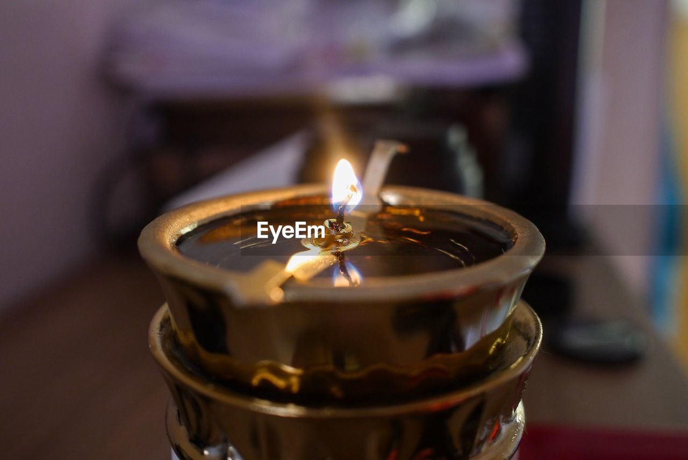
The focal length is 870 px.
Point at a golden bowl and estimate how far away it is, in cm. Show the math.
Position in the image: (343, 320)
Opposite edges: (169, 309), (510, 312)
Apparent size = √((510 − 169)² + (312 − 309)²) = 341 px
Real size ≈ 5.9 cm
Depth = focal length × real size ÷ apparent size = 870 × 5.9 ÷ 341 = 15.1 cm
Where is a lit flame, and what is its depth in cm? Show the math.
Position in the image: (346, 186)
Opposite edges: (342, 158), (349, 211)
Apparent size = √((349 − 342)² + (211 − 158)²) = 53 px
Real size ≈ 1.1 cm
Depth = focal length × real size ÷ apparent size = 870 × 1.1 ÷ 53 = 18.1 cm
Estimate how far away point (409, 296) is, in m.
0.140
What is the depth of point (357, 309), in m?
0.142
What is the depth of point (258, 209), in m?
0.196
